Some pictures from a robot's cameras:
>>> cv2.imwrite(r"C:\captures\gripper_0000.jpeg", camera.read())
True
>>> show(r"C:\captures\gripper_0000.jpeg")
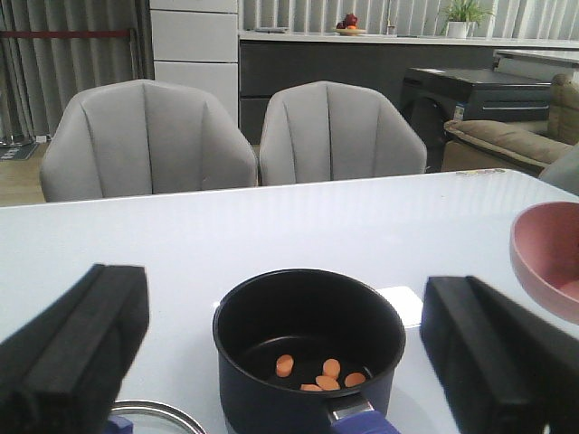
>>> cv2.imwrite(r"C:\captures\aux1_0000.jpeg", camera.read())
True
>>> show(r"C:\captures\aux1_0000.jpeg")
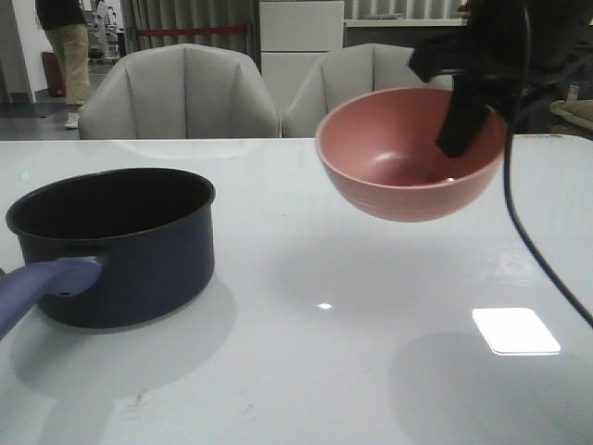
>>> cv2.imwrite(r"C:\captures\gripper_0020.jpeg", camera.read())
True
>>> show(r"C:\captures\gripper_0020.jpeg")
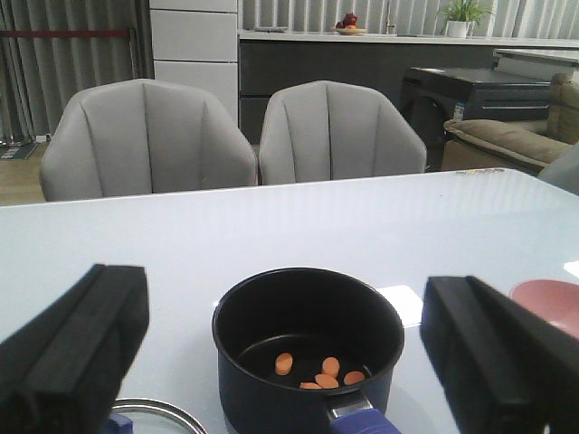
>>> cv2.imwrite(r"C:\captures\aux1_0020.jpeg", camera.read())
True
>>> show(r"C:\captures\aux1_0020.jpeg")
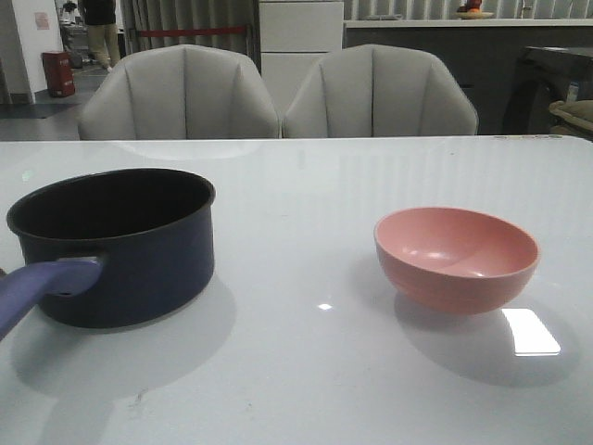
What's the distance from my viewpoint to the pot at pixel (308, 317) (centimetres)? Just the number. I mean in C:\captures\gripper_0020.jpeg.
48.9

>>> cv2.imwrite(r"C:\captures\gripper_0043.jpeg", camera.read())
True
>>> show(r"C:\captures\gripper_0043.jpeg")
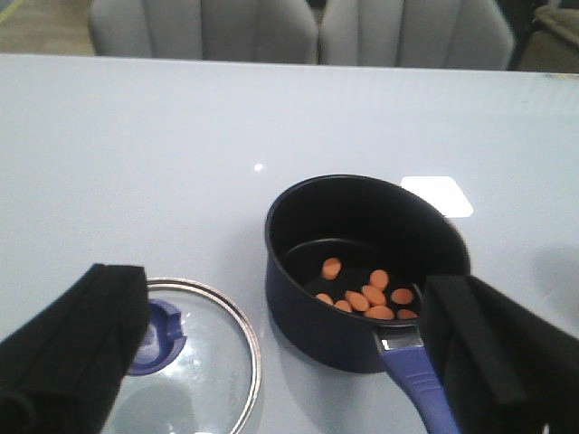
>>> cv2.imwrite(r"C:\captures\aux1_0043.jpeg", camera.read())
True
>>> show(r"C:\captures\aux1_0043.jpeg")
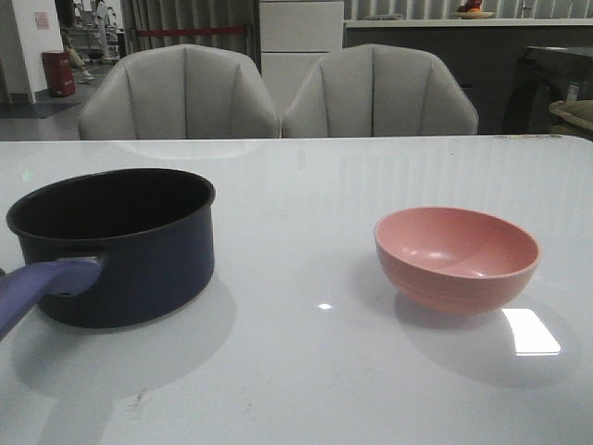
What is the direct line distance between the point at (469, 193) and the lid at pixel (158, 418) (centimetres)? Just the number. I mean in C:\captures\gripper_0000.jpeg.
76.7

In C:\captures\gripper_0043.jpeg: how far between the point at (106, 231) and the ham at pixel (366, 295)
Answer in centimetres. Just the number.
27.1

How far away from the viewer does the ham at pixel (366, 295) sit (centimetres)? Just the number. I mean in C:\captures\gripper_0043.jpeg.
41.7

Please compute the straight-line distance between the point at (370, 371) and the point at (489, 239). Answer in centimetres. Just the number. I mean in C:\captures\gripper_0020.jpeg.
41.8

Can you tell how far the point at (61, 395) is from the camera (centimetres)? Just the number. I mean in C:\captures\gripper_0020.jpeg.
6.8

